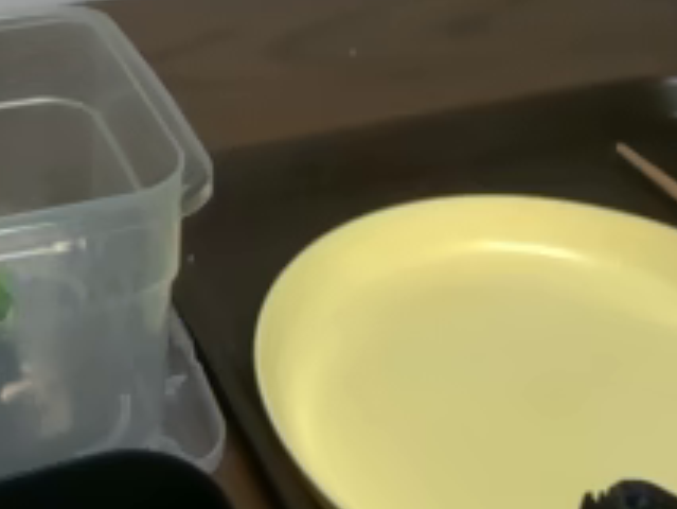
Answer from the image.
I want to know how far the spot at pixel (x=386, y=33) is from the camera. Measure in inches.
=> 22.9 inches
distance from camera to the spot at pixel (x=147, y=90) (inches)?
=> 11.5 inches
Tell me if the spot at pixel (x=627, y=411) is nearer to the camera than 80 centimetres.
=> yes
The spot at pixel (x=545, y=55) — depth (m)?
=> 0.572 metres
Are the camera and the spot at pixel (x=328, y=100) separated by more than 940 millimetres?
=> no
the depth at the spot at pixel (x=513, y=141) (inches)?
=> 19.0 inches
